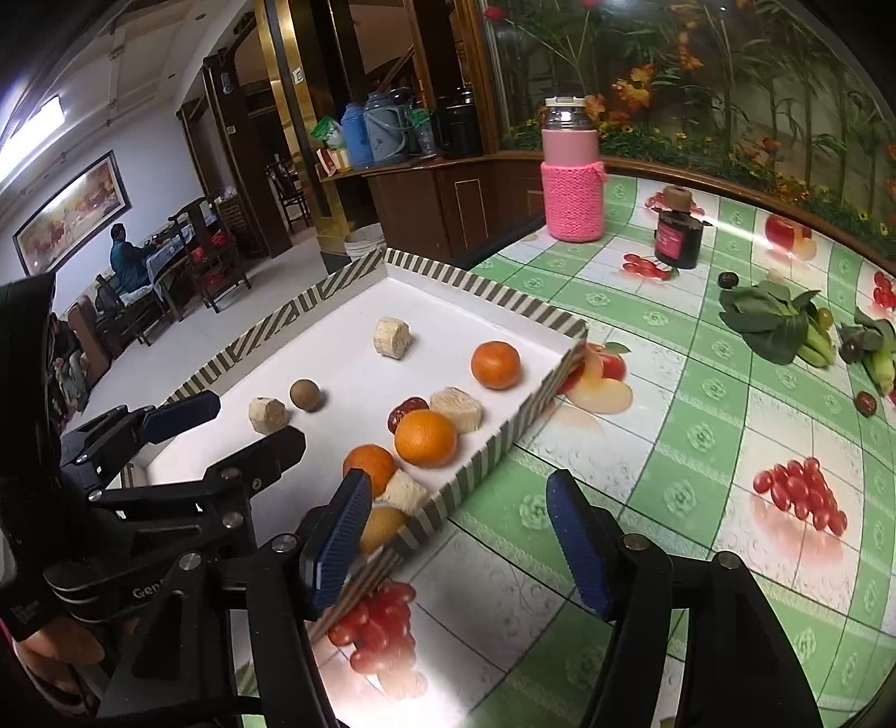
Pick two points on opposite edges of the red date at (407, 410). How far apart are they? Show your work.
Physical size ~ 2.8 cm
Opposite edges: (387, 426), (424, 399)
Size in the image = sqrt((424 - 387)**2 + (426 - 399)**2) = 46 px
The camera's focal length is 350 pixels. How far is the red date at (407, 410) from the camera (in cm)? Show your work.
Distance = focal length * physical size / size in the image = 350 * 2.8 / 46 = 21.3 cm
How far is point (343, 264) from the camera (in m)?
2.08
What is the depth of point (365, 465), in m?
0.17
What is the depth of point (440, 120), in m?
1.09
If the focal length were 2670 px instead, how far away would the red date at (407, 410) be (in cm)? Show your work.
Distance = focal length * physical size / size in the image = 2670 * 2.8 / 46 = 162.5 cm
